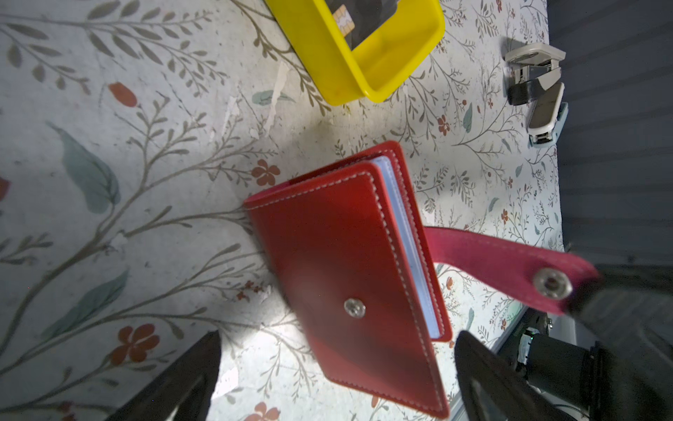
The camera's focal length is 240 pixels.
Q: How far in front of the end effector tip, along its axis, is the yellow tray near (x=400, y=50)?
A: 121 mm.
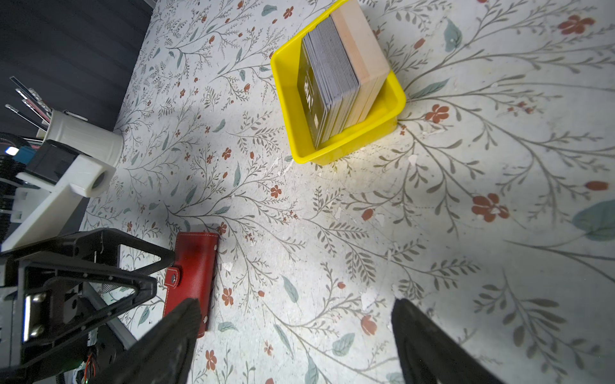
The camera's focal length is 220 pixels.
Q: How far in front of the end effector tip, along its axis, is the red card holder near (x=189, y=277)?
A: 115 mm.
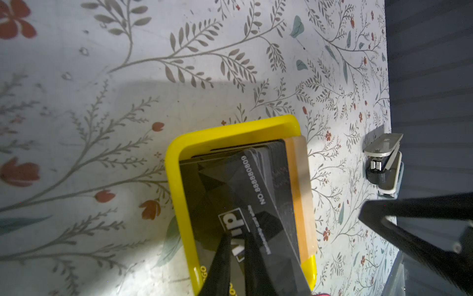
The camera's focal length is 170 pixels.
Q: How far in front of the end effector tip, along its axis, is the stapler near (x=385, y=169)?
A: 191 mm.
